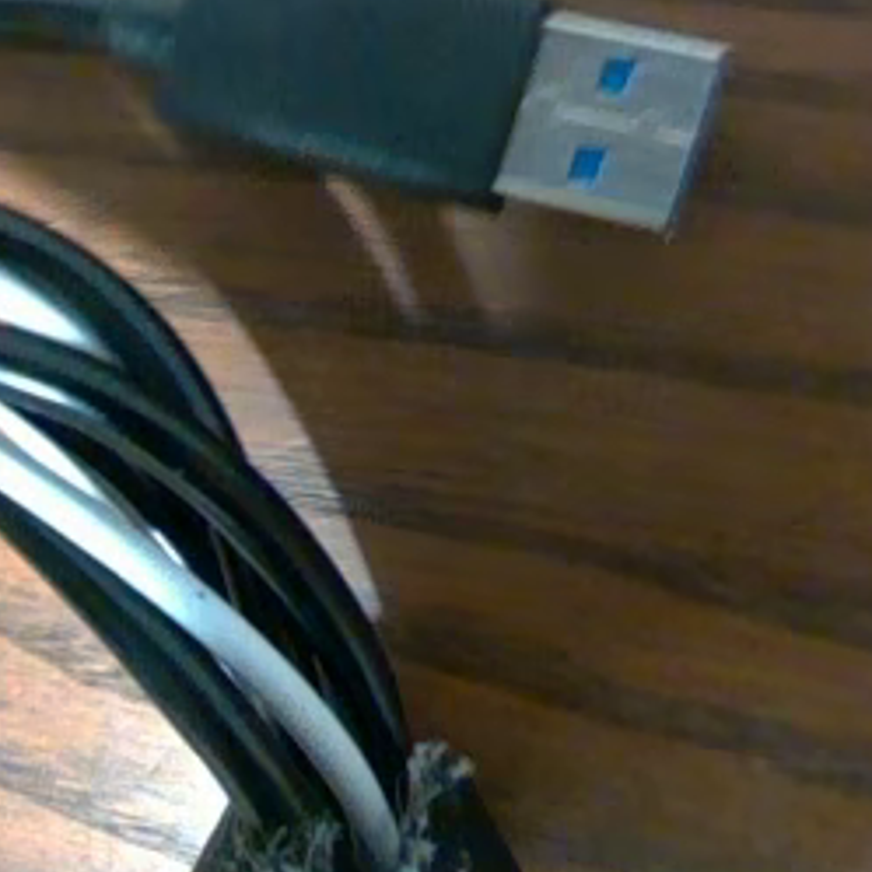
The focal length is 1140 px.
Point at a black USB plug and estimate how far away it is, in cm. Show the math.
Position in the image: (471, 96)
Edges: (179, 21), (700, 143)
Size in the image = √((700 - 179)² + (143 - 21)²) = 535 px
Physical size ≈ 4.1 cm
Distance from the camera = focal length × physical size / size in the image = 1140 × 4.1 / 535 = 8.7 cm
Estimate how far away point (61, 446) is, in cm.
8.7
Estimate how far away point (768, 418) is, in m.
0.084
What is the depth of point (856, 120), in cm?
7.8
